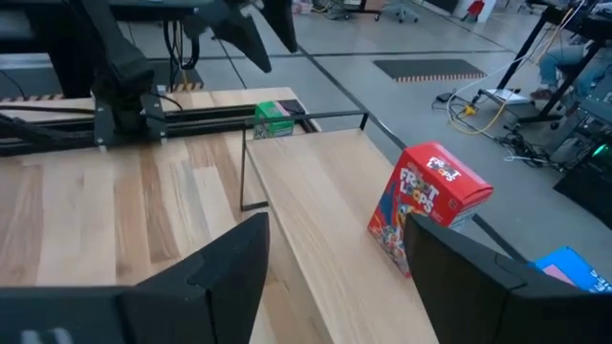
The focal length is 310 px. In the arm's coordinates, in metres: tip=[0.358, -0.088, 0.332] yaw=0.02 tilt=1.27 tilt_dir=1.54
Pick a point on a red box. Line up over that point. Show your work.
Red box: pixel (436, 189)
Going straight down, the gripper lands: below the picture
Gap right in the picture ≈ 0.108 m
Gap up in the picture ≈ 0.122 m
Picture right, in the arm's axes = (cos(yaw), sin(yaw)) = (cos(0.02), sin(0.02)) = (1.000, 0.020)
Picture up, in the arm's axes = (-sin(yaw), cos(yaw)) = (-0.020, 1.000)
Move = gap right * picture right + gap up * picture up = 0.108 * (1.000, 0.020) + 0.122 * (-0.020, 1.000) = (0.106, 0.124) m
Goal = tip + move = (0.358, -0.088) + (0.106, 0.124) = (0.464, 0.036) m
Length of the move = sqrt(0.106^2 + 0.124^2) = 0.163 m
Lined up before the move (within 0.02 m)? 0.163 >= 0.02, so no
